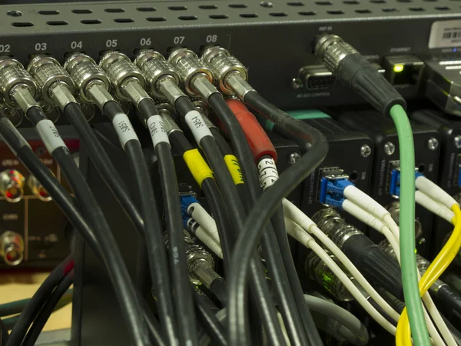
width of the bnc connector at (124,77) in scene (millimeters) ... 13
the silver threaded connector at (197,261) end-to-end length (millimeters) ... 29
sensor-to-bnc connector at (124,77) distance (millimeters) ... 493
